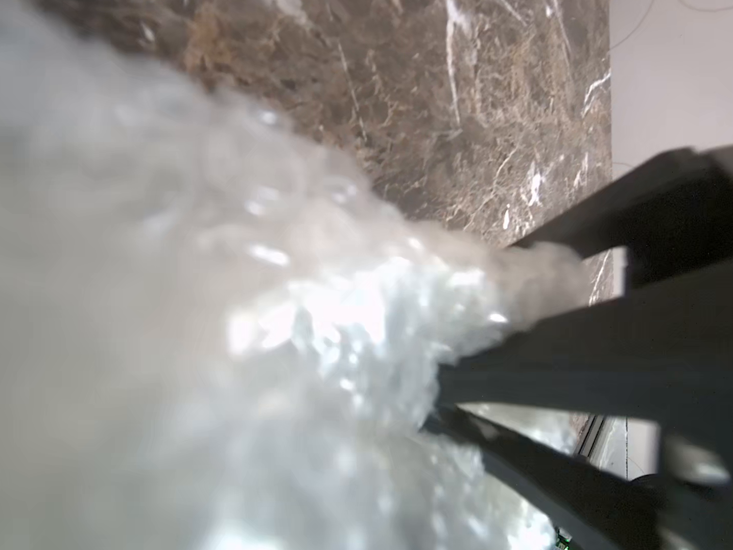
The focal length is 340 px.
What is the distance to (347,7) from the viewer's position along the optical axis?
12.5 centimetres

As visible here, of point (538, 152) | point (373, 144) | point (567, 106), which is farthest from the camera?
point (567, 106)

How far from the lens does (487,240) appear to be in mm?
196

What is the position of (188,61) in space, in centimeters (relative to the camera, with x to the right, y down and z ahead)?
(-4.5, -5.1, 9.4)

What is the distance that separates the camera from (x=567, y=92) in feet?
0.866

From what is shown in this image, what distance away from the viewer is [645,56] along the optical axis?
35.9 cm

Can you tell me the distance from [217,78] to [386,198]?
68 millimetres

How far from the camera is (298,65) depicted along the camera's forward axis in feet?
0.374

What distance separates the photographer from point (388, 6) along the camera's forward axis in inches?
5.41

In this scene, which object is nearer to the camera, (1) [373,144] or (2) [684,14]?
(1) [373,144]

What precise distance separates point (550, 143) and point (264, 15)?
8.75 inches

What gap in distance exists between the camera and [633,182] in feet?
0.266

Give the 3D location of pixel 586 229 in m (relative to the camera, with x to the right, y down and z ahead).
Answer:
(0.056, -0.011, 0.082)

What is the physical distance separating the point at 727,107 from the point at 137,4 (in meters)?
0.502

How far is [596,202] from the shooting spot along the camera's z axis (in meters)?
0.086

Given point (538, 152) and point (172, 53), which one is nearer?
point (172, 53)

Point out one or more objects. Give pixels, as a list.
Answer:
- wrap [233, 349]

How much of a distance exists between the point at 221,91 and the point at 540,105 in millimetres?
217
